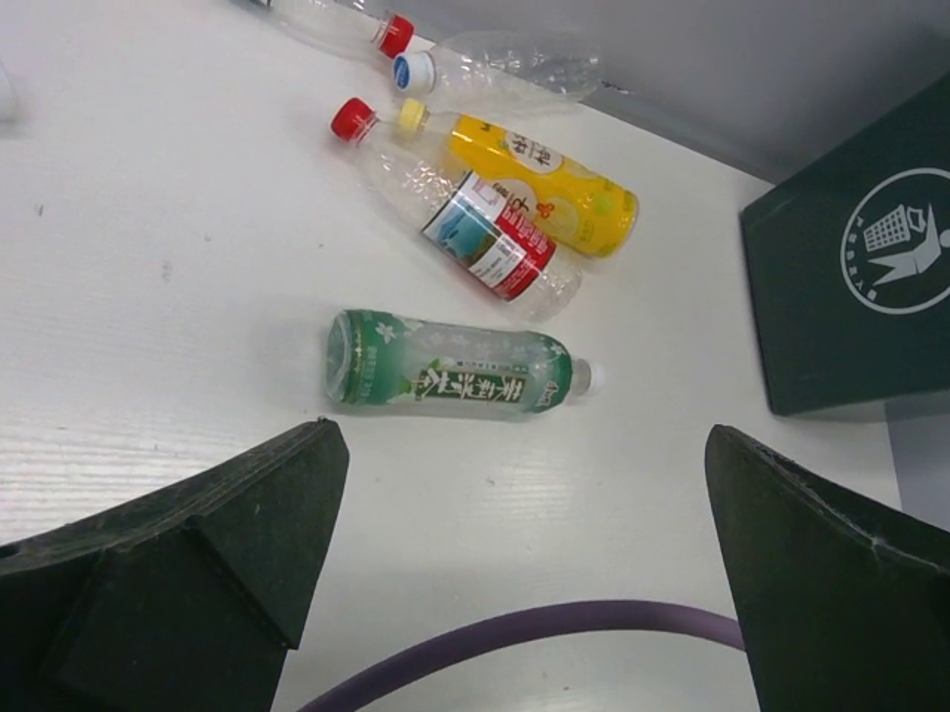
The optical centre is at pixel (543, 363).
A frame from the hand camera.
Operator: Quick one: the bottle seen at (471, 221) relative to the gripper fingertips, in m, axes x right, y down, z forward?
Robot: (-0.050, -0.124, 0.341)
